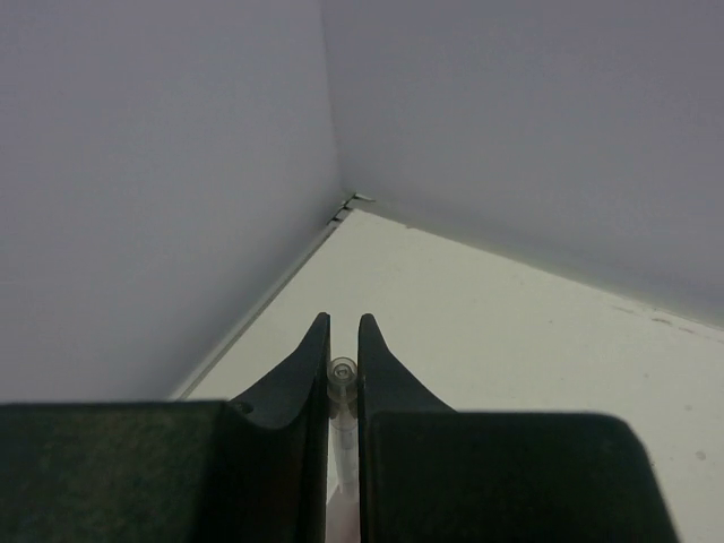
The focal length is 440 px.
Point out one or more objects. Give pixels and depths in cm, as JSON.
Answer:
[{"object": "thin pen", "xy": [342, 376], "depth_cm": 11.5}]

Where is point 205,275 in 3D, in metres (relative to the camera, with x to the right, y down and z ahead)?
(-0.186, 0.001, 0.501)

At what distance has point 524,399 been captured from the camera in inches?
17.35

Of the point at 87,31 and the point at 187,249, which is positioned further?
the point at 187,249

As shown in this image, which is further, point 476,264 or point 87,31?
point 476,264

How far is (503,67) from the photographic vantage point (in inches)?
17.66

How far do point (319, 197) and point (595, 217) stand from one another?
36.8cm

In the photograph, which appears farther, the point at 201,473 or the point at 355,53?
the point at 355,53

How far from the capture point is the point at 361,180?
669mm

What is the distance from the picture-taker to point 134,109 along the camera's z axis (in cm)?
36.5

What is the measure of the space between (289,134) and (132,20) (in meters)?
0.223

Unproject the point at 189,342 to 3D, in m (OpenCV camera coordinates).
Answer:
(-0.208, 0.078, 0.510)

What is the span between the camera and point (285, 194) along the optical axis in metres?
0.579

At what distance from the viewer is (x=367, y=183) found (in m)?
0.667

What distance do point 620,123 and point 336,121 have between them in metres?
0.352

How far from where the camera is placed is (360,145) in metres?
0.622

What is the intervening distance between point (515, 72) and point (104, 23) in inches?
14.46

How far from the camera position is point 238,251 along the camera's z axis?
1.751 ft
